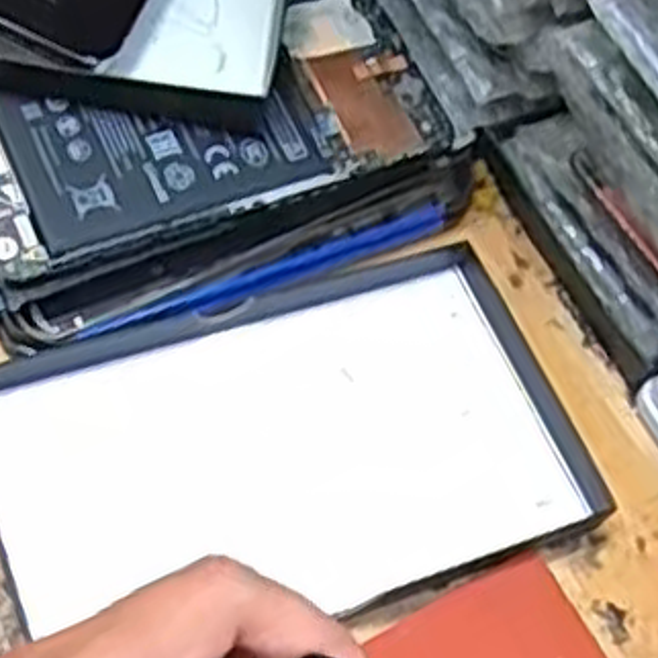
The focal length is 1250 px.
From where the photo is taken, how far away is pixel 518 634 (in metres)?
0.371

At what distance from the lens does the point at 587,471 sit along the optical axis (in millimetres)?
411

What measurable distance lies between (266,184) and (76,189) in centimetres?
6.0

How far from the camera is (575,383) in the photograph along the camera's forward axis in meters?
0.424

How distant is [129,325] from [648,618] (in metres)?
0.180

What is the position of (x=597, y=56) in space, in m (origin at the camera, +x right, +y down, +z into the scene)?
(0.081, -0.082, 0.381)

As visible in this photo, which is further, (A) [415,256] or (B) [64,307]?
(A) [415,256]

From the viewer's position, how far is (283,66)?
414 millimetres

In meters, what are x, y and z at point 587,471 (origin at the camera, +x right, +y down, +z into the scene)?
(0.082, 0.045, 0.411)

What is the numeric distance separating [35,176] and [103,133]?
25 millimetres

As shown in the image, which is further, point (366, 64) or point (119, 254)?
point (366, 64)

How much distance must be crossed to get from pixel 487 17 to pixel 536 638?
199 millimetres

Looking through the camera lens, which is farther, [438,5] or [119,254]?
[438,5]

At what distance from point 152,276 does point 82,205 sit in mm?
33

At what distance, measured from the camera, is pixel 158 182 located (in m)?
0.389

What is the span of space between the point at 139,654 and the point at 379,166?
0.192 meters

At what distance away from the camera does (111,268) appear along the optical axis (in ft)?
1.263

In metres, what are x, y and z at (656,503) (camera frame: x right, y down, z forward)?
(0.103, 0.055, 0.409)

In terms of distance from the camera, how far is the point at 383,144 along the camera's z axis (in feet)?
1.349

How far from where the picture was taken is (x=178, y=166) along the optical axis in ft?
1.283

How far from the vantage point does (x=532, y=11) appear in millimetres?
418
